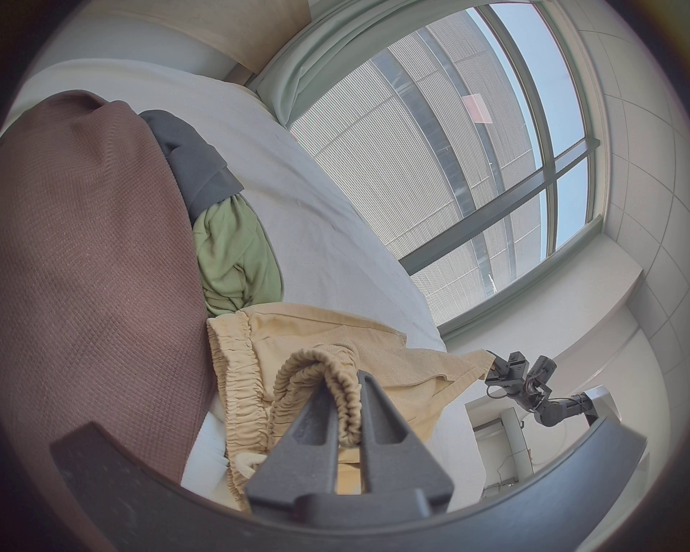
> Which of the point at x=484, y=340 and the point at x=414, y=293 is at the front, depth-wise? Answer in a sentence.
I'd say the point at x=414, y=293.
> Which of these is closer to the viewer: the point at x=406, y=197 or the point at x=241, y=298? Tell me briefly.
Closer: the point at x=241, y=298
> I'm checking: the point at x=417, y=152 further than 90 inches from the camera?
No
> Would you say the point at x=506, y=206 lies more than 20 inches from where the camera is?
Yes
> Can you tell how far the point at x=386, y=169 is from the camera? (in inches) No need to be exact. Answer in a sentence.
Its depth is about 41 inches.
